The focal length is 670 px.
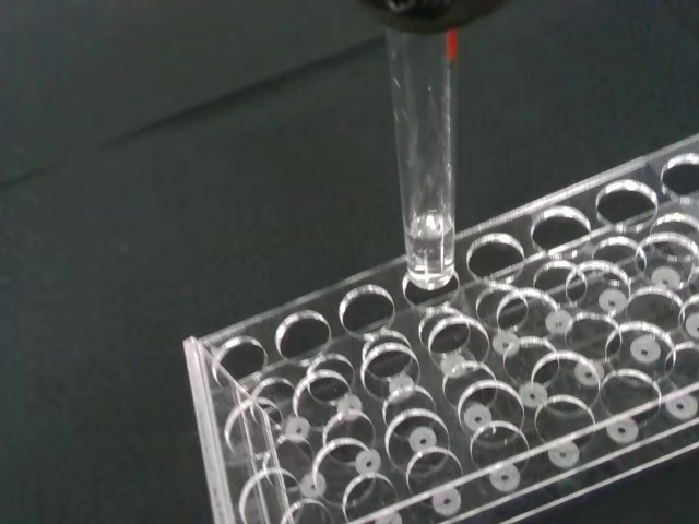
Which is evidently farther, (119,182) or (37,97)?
(37,97)

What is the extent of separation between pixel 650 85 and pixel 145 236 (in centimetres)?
28.5

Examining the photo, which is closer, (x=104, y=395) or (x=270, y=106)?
(x=104, y=395)

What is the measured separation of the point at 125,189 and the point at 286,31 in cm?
15.4

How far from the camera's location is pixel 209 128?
417 millimetres

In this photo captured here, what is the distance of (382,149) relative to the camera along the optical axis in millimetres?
373

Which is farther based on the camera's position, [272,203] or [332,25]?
[332,25]

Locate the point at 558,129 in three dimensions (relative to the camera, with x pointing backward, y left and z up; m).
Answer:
(-0.352, -0.108, 0.070)

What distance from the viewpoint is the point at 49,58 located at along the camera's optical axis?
50.2 cm

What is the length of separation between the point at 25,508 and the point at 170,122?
239 millimetres

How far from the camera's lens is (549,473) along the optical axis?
0.830 ft

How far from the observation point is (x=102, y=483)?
0.982 ft

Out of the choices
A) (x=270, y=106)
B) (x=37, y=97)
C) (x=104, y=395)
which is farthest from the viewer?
(x=37, y=97)

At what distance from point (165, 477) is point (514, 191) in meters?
0.213

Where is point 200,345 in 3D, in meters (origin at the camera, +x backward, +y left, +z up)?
(-0.245, 0.056, -0.030)

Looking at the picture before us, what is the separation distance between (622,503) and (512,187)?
15.7cm

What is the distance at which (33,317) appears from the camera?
36.3 cm

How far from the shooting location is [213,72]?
44.7cm

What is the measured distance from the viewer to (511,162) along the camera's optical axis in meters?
0.347

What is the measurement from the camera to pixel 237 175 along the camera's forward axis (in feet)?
1.273

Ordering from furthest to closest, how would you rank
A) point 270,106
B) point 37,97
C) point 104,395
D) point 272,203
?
point 37,97 > point 270,106 > point 272,203 > point 104,395

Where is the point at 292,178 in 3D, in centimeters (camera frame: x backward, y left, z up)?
(-37.7, 3.4, 4.8)

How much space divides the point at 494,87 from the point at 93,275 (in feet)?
0.811
